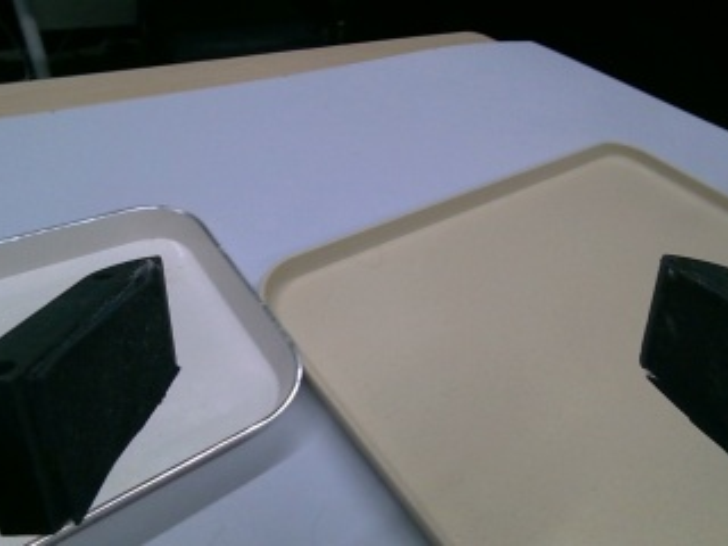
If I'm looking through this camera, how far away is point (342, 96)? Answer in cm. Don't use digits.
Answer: forty-five centimetres
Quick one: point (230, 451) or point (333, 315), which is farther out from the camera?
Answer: point (333, 315)
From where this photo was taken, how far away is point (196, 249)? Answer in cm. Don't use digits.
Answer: twenty-seven centimetres
